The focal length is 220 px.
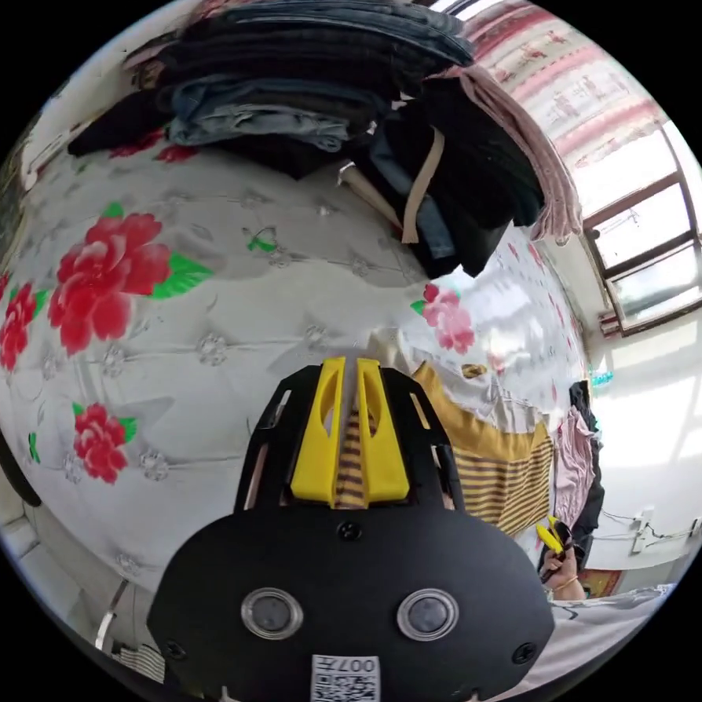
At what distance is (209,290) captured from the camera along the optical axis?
0.230 m

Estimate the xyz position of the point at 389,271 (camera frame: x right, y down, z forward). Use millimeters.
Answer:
(66, -139, 368)

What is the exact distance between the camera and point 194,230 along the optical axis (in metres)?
0.235

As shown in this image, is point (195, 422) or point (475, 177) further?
point (475, 177)

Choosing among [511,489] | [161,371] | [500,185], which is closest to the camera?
[161,371]

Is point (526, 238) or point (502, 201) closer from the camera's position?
point (502, 201)

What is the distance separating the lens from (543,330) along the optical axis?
2.369 ft

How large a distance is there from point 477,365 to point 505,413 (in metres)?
0.133

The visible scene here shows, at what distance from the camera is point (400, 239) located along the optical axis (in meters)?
0.412

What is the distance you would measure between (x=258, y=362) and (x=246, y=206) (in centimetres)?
24.7

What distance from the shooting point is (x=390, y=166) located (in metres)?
0.302

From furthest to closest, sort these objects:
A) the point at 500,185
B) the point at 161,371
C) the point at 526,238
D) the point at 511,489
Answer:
1. the point at 526,238
2. the point at 511,489
3. the point at 500,185
4. the point at 161,371

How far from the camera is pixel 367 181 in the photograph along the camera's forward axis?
0.355m

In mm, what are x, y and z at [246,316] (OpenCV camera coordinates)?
(-123, -42, 244)

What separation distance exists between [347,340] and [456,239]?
27.2 centimetres

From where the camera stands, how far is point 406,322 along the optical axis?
352mm

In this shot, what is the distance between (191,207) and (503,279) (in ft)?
2.791

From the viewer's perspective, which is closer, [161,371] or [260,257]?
[161,371]

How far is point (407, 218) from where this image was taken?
350 mm

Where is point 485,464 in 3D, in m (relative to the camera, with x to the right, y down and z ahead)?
(0.254, 0.212, 0.334)

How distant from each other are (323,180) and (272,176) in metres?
0.105

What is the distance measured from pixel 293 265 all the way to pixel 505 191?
35.5 cm

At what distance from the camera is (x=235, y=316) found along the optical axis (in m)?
0.237
